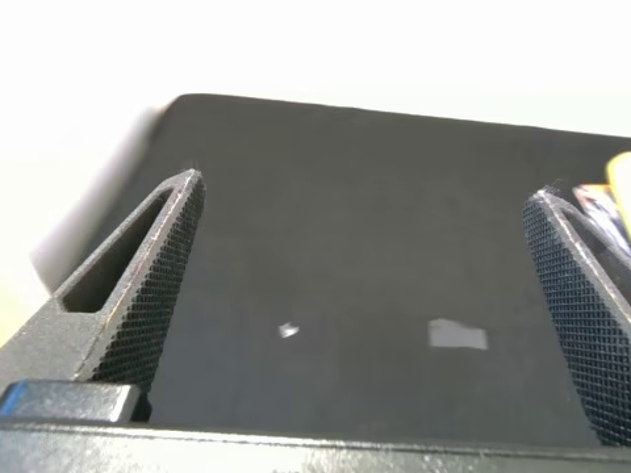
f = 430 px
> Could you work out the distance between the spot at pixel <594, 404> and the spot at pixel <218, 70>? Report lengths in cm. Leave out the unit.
76.9
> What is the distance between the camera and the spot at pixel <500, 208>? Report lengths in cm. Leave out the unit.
61.1
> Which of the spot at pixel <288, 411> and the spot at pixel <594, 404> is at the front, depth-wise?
spot at pixel <594, 404>
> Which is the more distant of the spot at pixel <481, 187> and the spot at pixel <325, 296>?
spot at pixel <481, 187>
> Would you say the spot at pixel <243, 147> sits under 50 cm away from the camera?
no
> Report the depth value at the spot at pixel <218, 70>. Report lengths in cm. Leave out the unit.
74.5
